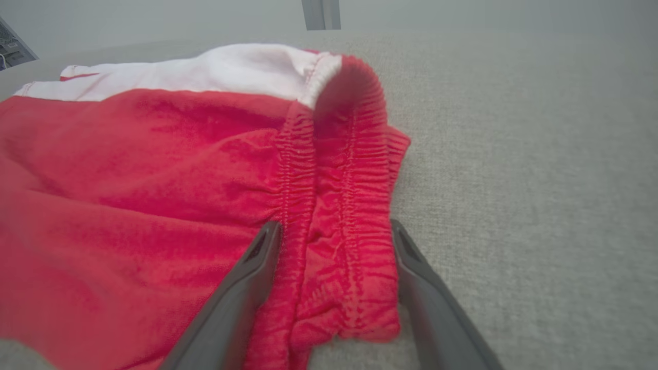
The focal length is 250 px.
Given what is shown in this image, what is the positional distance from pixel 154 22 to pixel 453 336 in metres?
0.83

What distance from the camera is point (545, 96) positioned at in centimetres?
12.8

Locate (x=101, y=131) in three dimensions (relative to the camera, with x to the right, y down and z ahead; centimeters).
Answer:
(-12.4, -4.0, 13.5)

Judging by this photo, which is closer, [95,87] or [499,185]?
[499,185]

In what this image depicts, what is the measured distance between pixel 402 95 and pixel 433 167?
0.06 metres

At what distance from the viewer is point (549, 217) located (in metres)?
0.09

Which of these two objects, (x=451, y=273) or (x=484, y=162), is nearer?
(x=451, y=273)

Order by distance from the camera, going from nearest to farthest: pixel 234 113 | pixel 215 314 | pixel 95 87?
pixel 215 314, pixel 234 113, pixel 95 87

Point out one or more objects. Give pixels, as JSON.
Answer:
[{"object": "elastic waistband", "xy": [340, 205]}]

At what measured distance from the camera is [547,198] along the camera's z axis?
3.70 inches

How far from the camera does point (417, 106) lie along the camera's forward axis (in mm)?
134

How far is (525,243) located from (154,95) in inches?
7.27

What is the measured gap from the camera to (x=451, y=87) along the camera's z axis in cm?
14.1

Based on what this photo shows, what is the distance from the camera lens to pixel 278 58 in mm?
127

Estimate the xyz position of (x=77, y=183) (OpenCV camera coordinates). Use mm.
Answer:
(-128, -11, 126)

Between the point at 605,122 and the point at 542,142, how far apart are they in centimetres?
3.7

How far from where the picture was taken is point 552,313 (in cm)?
7.3

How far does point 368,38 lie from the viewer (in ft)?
0.63
